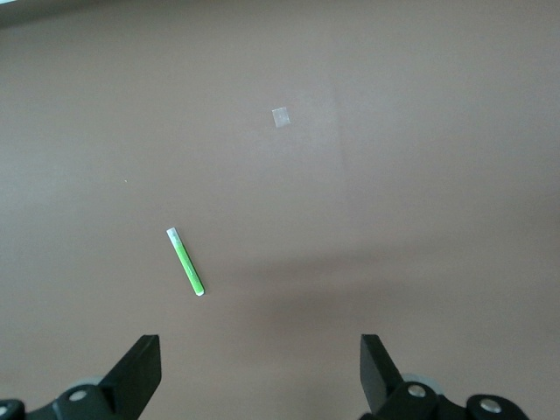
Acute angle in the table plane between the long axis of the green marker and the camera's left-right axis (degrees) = 64°
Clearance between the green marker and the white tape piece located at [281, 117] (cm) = 25.7 cm
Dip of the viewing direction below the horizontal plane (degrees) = 81°
